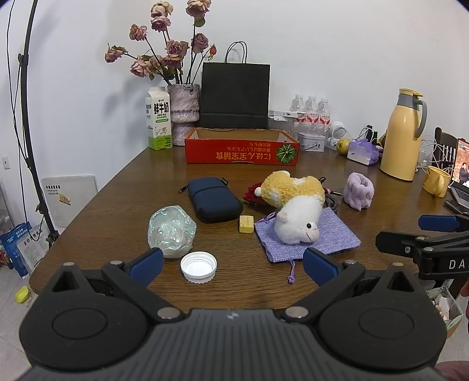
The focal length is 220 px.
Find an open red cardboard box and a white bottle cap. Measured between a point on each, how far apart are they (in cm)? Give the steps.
Open red cardboard box: pixel (242, 152), depth ≈ 60.6 cm
White bottle cap: pixel (199, 267), depth ≈ 23.5 cm
Offset across the image ≈ 21.0 cm
Depth offset = 60.6 − 23.5 = 37.1 cm
Distance = √(offset across the image² + depth offset²) = √(21.0² + 37.1²) = 42.6 cm
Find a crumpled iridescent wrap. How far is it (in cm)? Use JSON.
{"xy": [171, 231], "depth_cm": 24.0}
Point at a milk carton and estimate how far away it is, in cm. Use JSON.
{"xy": [158, 123], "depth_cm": 72.6}
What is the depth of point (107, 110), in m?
0.824
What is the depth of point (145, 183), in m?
0.482
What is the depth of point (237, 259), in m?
0.272
